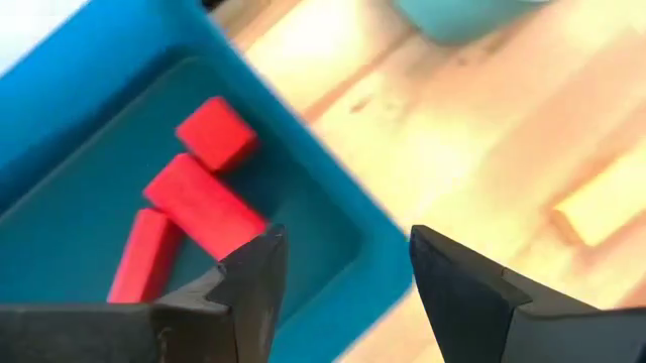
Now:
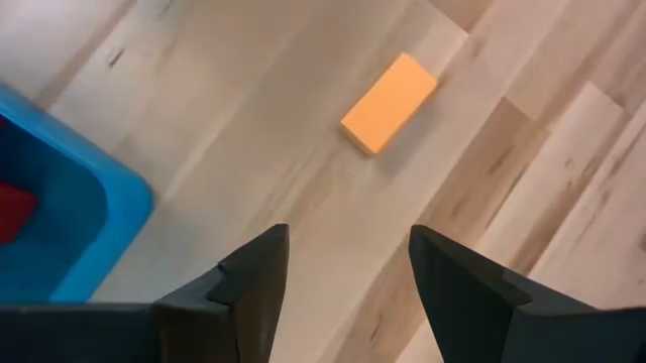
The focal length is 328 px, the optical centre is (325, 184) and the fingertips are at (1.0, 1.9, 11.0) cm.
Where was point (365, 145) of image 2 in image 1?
[578, 233]
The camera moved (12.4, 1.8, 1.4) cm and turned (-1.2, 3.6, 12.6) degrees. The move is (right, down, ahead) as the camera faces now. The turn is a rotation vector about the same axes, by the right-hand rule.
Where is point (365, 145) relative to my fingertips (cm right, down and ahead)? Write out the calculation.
Same point in image 1: (578, 233)
Lens distortion: small
Corrected for the turn = (578, 233) rotated by (1.2, -3.6, -12.6) degrees = (550, 172)
Shift in x = 550 - 365 = 185 px
Pixels from centre = 550 - 325 = 225 px
Depth = (focal length * move right - pixels from centre * move ahead) / shift = (328 * 12.4 - 225 * 1.4) / 185 = (4067.2 - 315) / 185 = 3752.2 / 185 = 20.3 cm
Right of the camera = (x - centre x) * depth / focal length = (365 - 325) * 20.3 / 328 = 2.5 cm
Down from the camera = (y - centre y) * depth / focal length = (145 - 184) * 20.3 / 328 = -2.4 cm
From the fingertips = (right, down, depth) - fingertips = (2.5, -2.4, 20.3) - (1.0, 1.9, 11.0) = (1.5, -4.3, 9.3) cm
If I closed now, would that point be between the fingertips? no
